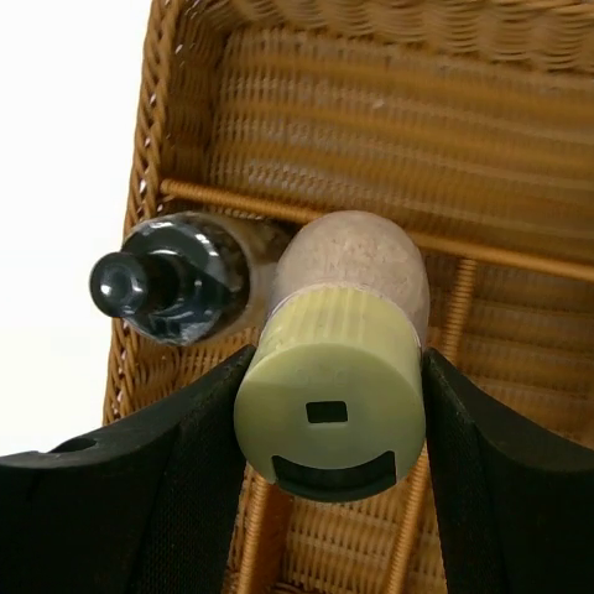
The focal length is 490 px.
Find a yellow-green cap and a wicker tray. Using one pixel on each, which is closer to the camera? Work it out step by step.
Yellow-green cap: pixel (335, 345), depth ≈ 10.4 cm
Wicker tray: pixel (547, 141), depth ≈ 27.4 cm
Comparison: 10.4 < 27.4
Answer: yellow-green cap
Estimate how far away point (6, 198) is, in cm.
35.1
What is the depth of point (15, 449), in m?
0.377
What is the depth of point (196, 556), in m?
0.094
